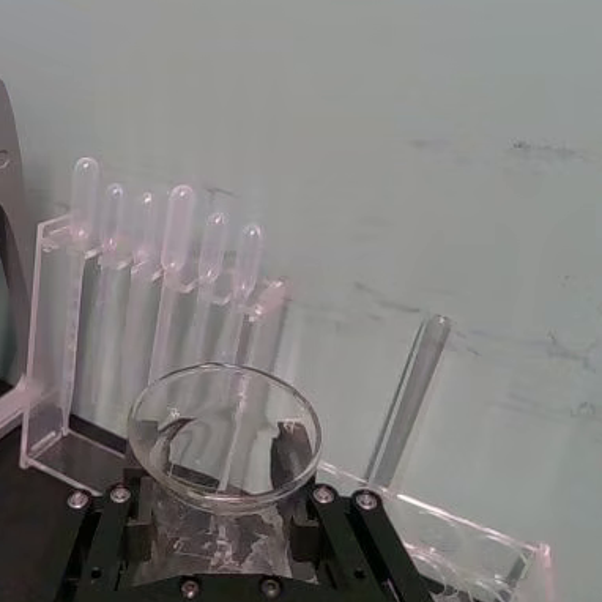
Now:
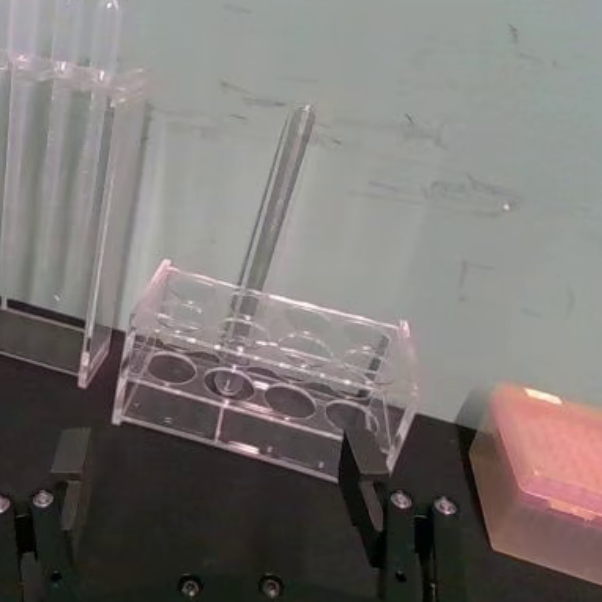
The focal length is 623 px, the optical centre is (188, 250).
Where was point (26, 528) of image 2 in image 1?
on the gripper
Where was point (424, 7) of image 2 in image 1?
[569, 234]
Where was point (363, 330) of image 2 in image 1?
[498, 547]
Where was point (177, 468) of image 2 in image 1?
out of view
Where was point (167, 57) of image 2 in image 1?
[306, 257]
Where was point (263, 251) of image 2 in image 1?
[394, 445]
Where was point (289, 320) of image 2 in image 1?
[417, 524]
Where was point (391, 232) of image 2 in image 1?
[532, 447]
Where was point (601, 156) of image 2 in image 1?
out of view
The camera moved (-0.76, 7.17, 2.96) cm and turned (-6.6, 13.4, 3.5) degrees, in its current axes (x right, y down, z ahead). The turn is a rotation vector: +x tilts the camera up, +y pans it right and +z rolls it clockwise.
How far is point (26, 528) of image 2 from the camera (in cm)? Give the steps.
In image 1: it moves with the camera, so can't triangulate
Depth by eye ≈ 13.8 cm
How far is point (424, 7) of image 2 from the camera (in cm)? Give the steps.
In image 1: (569, 234)
Lens distortion: small
Corrected for the turn = (569, 234) rotated by (6.6, -13.4, -3.5) degrees = (390, 150)
Shift in y = 150 - 7 = 143 px
Pixels from centre = 150 - 250 = -100 px
Depth = (focal length · move down - pixels from centre · move ahead) / shift = (623 · 7.17 - (-100) · 2.96) / 143 = (4466.91 - (-296)) / 143 = 4762.91 / 143 = 33.3 cm
